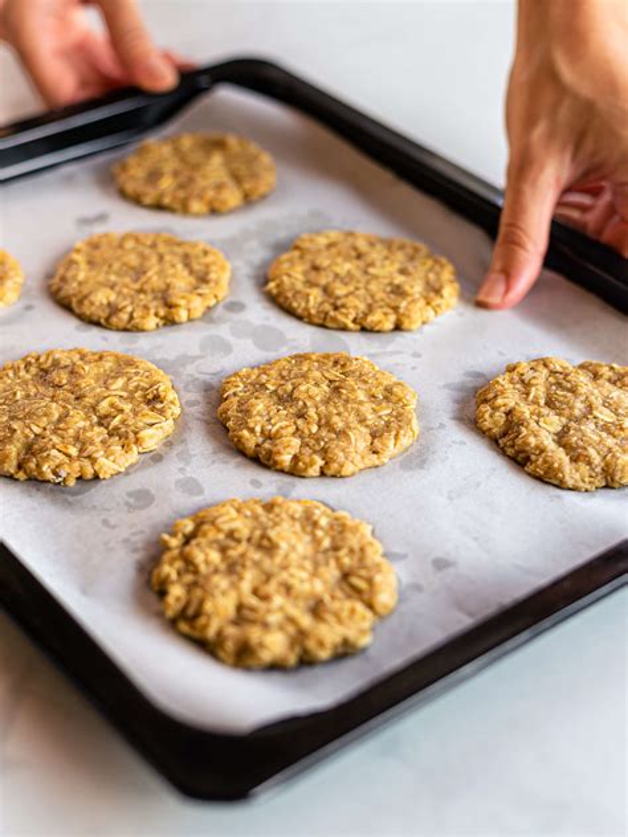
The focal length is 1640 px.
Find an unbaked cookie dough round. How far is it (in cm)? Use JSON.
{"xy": [273, 582], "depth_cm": 51.3}
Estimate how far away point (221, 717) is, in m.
0.48
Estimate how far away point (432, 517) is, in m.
0.55
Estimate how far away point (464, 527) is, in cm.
54.9
